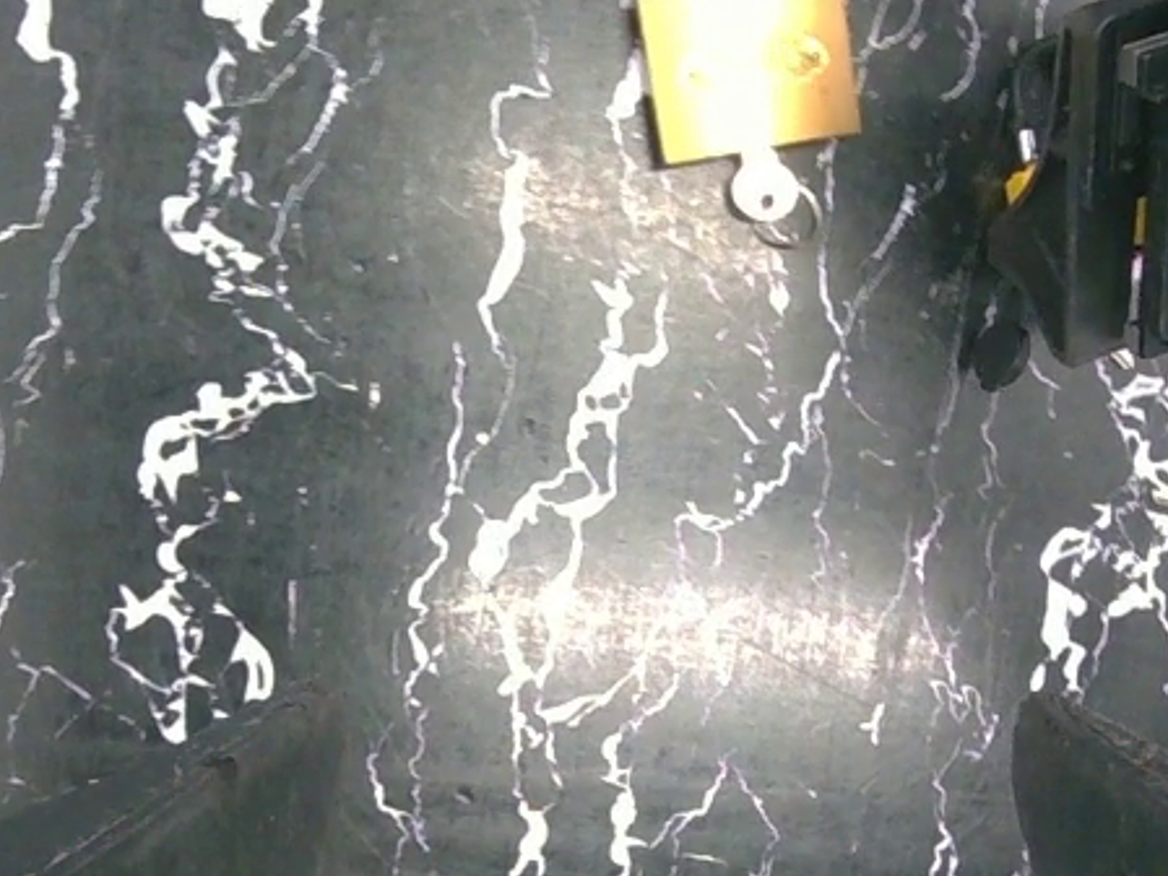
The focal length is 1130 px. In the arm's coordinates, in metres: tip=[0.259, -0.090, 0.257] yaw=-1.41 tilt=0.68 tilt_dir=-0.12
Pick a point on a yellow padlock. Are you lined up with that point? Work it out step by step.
Yellow padlock: at (747, 40)
Going straight down, the gripper lands at: (528, 471)
Error right in the image ~ 0.071 m
Error up in the image ~ 0.136 m
Image right, in the arm's axes = (cos(yaw), sin(yaw)) = (cos(-1.41), sin(-1.41)) = (0.160, -0.987)
Image up, in the arm's axes = (-sin(yaw), cos(yaw)) = (0.987, 0.160)
Move = error right * image right + error up * image up = 0.071 * (0.160, -0.987) + 0.136 * (0.987, 0.160) = (0.146, -0.048) m
Target = tip + move = (0.259, -0.090) + (0.146, -0.048) = (0.405, -0.138) m
Length of the move = sqrt(0.146**2 + (-0.048)**2) = 0.154 m
Lined up (within 0.02 m)? 0.154 >= 0.02, so no
